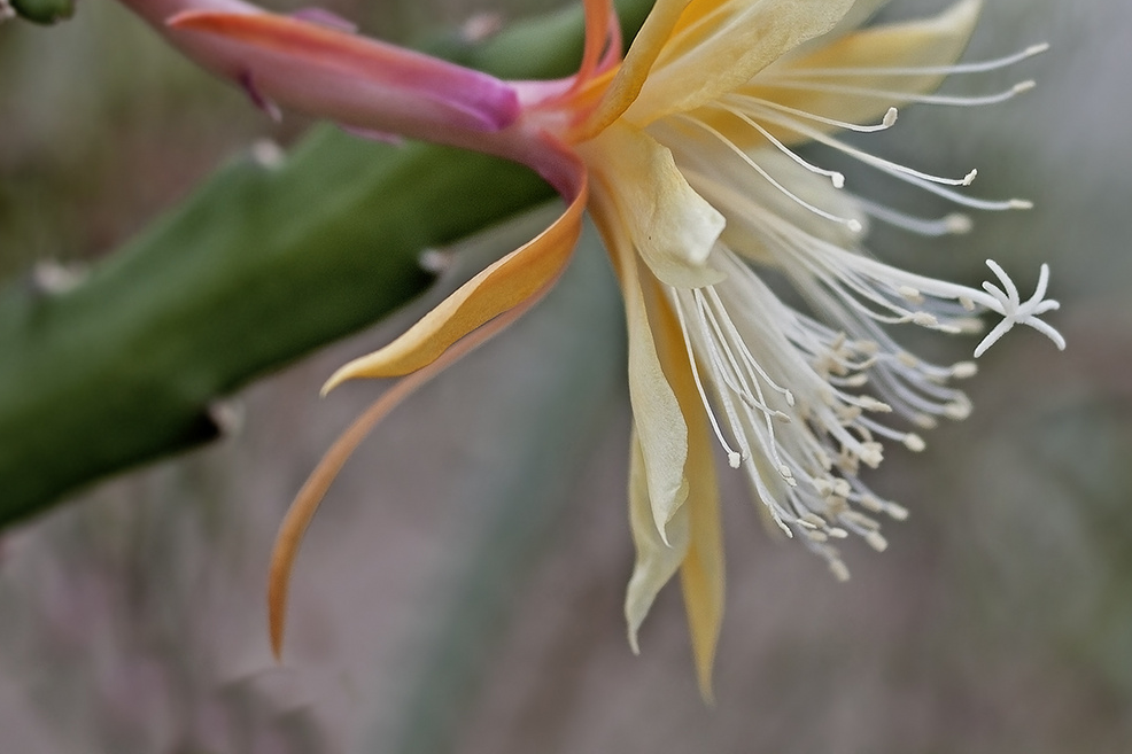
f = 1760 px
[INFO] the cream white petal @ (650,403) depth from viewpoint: 16 cm
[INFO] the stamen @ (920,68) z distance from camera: 19 cm
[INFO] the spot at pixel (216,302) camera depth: 21 cm
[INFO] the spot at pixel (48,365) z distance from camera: 21 cm
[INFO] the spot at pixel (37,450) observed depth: 21 cm
